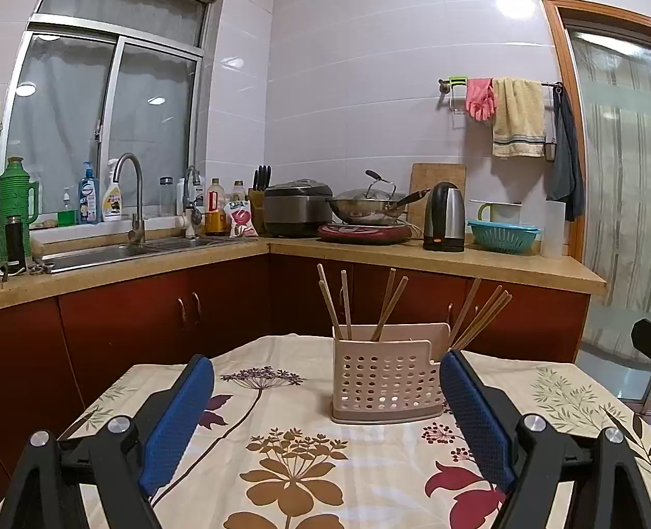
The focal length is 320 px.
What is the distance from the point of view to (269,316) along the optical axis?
1256mm

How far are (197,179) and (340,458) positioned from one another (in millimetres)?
1354

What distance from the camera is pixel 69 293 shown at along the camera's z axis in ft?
1.902

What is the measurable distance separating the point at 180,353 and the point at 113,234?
27.04 inches

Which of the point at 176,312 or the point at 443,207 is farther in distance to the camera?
the point at 443,207

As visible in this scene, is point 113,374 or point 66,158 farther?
point 66,158

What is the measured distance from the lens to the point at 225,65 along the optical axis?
59.83 inches

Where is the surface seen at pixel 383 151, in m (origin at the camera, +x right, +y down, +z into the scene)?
(0.284, -0.561, 1.488)

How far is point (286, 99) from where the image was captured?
5.754 ft

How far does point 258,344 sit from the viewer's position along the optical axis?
793mm

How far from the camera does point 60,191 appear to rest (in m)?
1.032

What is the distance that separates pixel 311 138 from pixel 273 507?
172.3 cm

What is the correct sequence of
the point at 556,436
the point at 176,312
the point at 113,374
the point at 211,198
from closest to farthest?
1. the point at 556,436
2. the point at 113,374
3. the point at 176,312
4. the point at 211,198

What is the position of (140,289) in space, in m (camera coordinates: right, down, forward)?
(-0.504, 0.066, 0.760)

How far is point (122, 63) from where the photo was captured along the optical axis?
1.137 metres

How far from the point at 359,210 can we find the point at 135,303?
2.775 ft

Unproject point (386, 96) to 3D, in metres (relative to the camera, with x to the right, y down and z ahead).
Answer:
(0.307, -0.850, 1.426)

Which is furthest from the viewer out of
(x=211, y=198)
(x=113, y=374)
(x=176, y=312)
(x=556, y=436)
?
(x=211, y=198)

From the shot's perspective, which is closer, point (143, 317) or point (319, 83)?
point (143, 317)

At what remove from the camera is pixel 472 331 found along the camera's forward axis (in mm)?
428

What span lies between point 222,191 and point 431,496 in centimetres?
145.5

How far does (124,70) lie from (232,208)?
0.995 metres

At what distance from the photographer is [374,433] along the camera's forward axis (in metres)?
0.430
